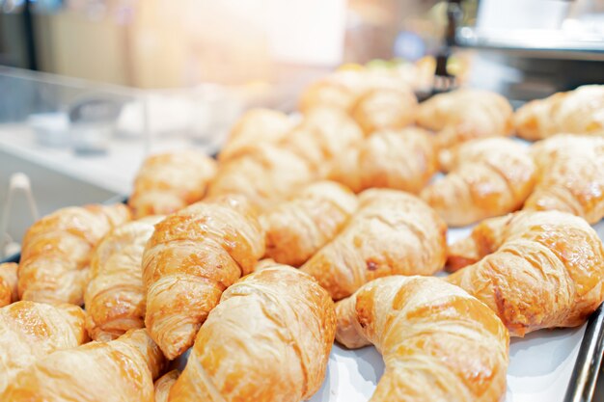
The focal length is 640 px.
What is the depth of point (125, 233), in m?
0.47
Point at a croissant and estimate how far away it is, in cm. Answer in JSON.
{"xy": [196, 267], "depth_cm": 40.7}
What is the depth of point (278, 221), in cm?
50.9
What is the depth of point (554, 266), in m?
0.41
